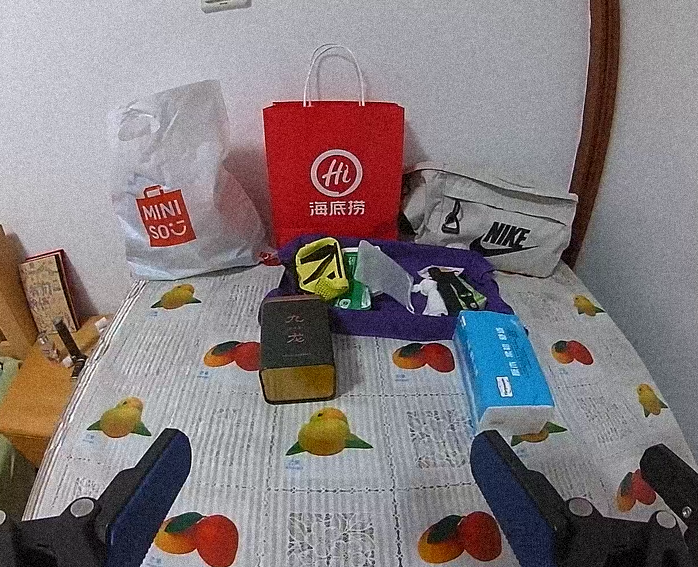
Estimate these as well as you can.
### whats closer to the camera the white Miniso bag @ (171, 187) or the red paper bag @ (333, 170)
The white Miniso bag is the nearer one.

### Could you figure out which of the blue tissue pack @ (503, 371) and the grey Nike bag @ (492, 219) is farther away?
That's the grey Nike bag.

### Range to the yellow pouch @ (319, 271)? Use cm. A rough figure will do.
About 51 cm.

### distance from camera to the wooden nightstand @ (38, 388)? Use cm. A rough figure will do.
About 54 cm from the camera.

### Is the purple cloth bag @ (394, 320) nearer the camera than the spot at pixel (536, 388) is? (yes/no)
No.

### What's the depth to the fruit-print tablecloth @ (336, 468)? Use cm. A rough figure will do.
I'd estimate 31 cm.

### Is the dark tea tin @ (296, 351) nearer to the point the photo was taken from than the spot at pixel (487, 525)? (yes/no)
No.

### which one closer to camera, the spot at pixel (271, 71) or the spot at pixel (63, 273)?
The spot at pixel (271, 71), I think.

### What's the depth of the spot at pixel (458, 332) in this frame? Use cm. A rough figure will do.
Roughly 44 cm from the viewpoint.

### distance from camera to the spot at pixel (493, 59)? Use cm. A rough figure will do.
Its depth is about 59 cm.

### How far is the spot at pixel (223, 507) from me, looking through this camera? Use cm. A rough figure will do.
That's 27 cm.

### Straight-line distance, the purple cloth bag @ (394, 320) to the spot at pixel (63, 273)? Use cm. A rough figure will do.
About 80 cm, straight-line.

